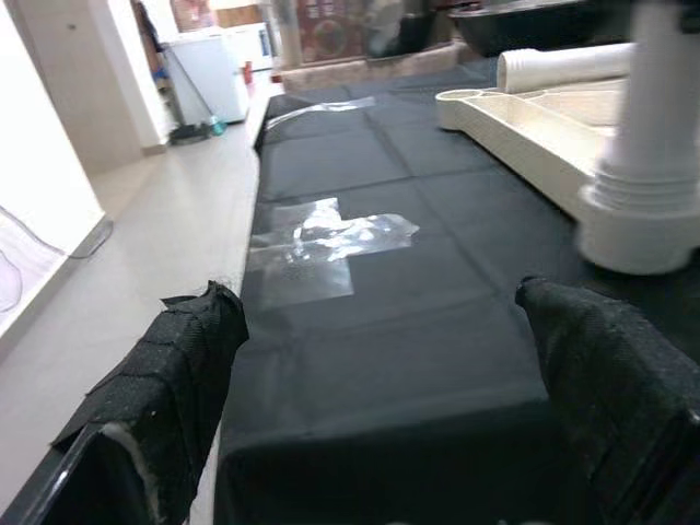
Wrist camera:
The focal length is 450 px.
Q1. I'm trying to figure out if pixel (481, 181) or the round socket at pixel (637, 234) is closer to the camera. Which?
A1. Of pixel (481, 181) and the round socket at pixel (637, 234), the camera is closer to the round socket at pixel (637, 234).

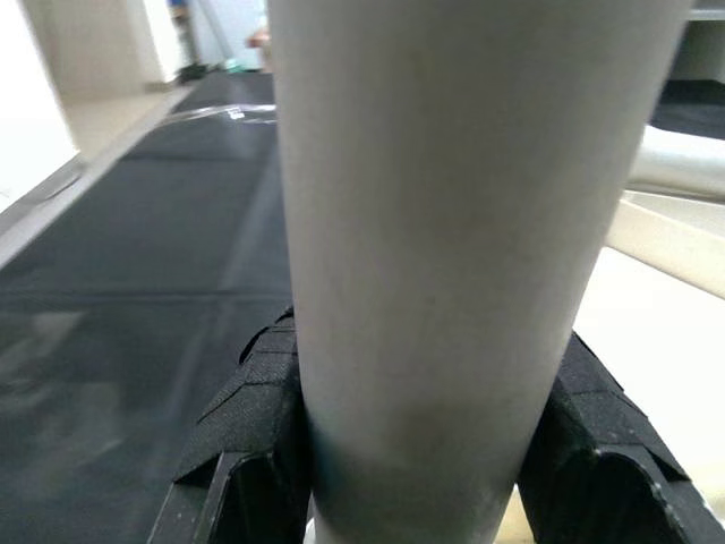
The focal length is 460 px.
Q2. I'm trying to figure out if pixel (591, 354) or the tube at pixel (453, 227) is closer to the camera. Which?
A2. Of pixel (591, 354) and the tube at pixel (453, 227), the camera is closer to the tube at pixel (453, 227).

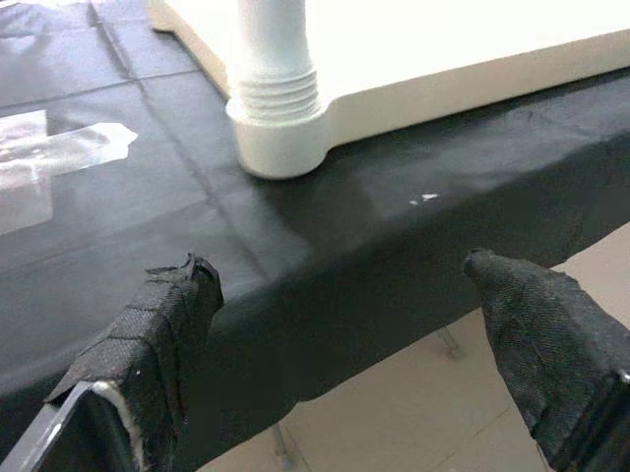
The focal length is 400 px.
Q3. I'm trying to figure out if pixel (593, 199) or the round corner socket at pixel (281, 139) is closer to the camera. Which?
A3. Of pixel (593, 199) and the round corner socket at pixel (281, 139), the camera is closer to the round corner socket at pixel (281, 139).

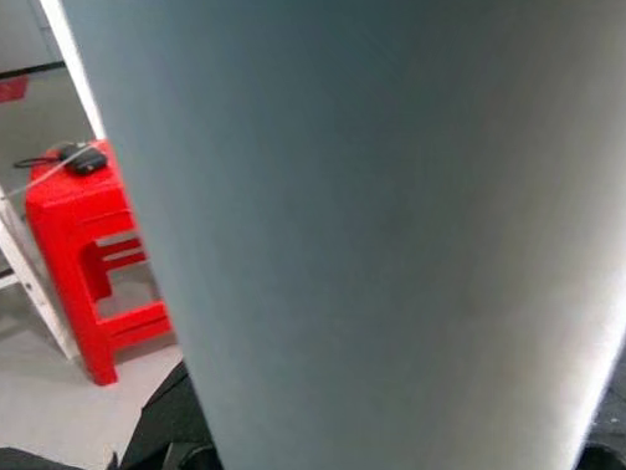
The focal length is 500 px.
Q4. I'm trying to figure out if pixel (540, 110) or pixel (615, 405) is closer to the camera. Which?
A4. Of pixel (540, 110) and pixel (615, 405), the camera is closer to pixel (540, 110).

